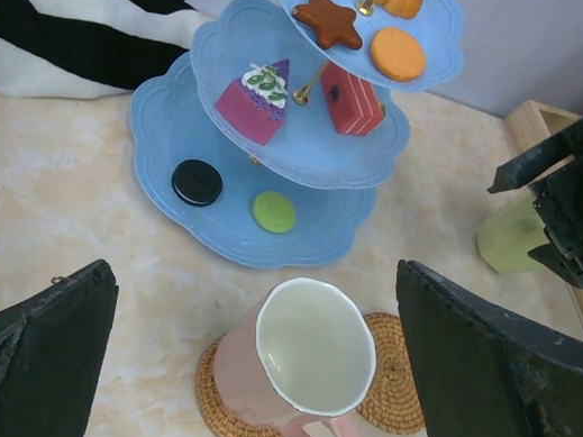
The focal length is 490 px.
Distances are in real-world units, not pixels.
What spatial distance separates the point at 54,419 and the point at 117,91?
407 millimetres

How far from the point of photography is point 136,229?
1.333 ft

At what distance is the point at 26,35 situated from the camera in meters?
0.405

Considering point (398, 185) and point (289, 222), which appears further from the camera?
point (398, 185)

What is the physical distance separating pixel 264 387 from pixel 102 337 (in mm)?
161

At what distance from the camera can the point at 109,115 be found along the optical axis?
44.8 cm

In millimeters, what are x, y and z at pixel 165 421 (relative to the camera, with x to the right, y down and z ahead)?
(-91, 147, 347)

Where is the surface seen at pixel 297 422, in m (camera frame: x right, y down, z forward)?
(0.003, 0.127, 0.305)

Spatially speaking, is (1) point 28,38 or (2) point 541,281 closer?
(1) point 28,38

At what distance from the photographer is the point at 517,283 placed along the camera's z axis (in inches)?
23.44

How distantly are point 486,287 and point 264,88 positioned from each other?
14.53 inches

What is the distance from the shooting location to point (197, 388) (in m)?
0.367

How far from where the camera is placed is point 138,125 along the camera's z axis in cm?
43.8

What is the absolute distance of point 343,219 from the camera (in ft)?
1.645

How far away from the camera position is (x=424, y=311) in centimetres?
12.8

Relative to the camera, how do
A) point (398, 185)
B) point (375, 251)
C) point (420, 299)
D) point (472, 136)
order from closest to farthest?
point (420, 299)
point (375, 251)
point (398, 185)
point (472, 136)

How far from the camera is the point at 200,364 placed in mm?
376

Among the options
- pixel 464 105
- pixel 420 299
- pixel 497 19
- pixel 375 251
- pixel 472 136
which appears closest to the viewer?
pixel 420 299

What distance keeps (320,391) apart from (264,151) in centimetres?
17.6

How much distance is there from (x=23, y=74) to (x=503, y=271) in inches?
21.52

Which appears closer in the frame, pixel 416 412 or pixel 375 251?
pixel 416 412

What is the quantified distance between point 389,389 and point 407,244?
0.546ft

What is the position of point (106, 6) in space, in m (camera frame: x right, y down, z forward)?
(-0.174, -0.199, 0.437)
